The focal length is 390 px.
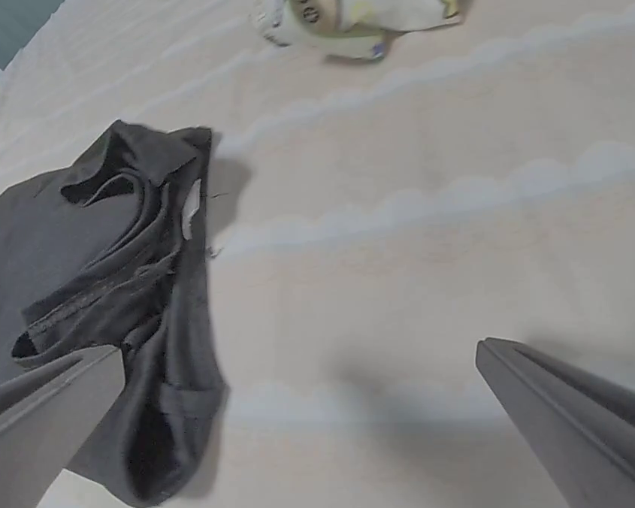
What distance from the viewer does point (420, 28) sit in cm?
19.7

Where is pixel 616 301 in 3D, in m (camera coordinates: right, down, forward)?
(0.099, 0.021, 0.116)

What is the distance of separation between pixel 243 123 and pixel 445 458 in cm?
21.0

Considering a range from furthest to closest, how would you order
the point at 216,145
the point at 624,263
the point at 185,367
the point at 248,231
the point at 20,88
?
the point at 20,88 → the point at 216,145 → the point at 248,231 → the point at 185,367 → the point at 624,263

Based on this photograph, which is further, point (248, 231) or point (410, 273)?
point (248, 231)

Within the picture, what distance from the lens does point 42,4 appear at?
1435 millimetres

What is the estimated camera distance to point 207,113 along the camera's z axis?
0.263 m

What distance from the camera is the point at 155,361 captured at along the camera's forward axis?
178mm

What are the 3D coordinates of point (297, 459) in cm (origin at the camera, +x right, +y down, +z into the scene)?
(-0.7, 7.8, 14.5)

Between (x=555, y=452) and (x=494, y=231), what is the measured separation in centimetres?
9.1

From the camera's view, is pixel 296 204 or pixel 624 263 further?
pixel 296 204

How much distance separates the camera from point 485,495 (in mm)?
114

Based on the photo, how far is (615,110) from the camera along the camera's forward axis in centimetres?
13.4

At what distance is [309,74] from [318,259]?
0.127 m

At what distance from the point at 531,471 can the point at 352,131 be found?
164mm

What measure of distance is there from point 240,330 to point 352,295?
0.180ft

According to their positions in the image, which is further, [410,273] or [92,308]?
[92,308]

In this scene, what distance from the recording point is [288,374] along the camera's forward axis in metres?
0.161

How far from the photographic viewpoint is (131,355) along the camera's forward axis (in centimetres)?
18.3

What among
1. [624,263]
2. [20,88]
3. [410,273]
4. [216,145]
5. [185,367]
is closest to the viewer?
[624,263]

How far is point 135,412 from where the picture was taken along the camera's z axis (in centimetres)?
16.1

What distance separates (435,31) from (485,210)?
11.8 cm

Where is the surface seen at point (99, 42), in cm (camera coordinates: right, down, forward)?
(-35.4, -32.6, 50.6)
